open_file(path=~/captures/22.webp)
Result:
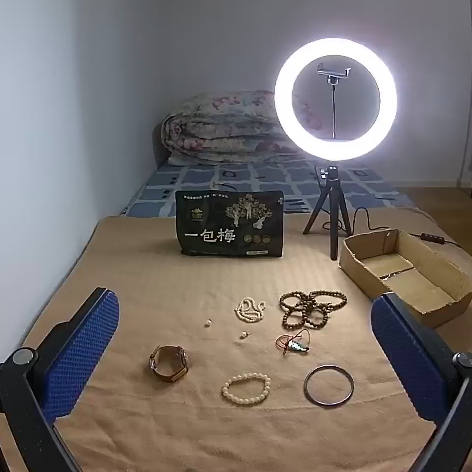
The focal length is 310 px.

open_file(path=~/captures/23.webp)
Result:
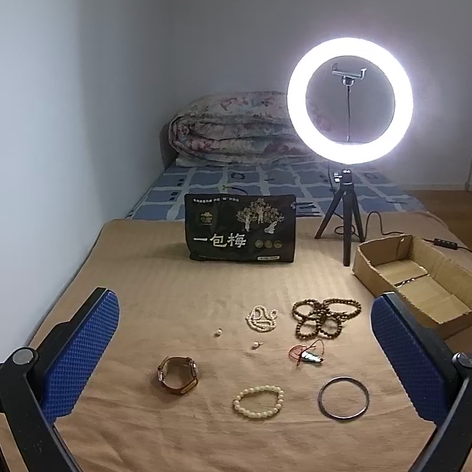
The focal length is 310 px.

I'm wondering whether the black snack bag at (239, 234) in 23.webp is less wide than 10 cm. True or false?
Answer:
false
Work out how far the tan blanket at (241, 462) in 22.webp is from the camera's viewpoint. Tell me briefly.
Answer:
I'd estimate 25.8 cm.
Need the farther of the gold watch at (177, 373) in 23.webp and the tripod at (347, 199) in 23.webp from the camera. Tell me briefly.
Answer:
The tripod is farther.
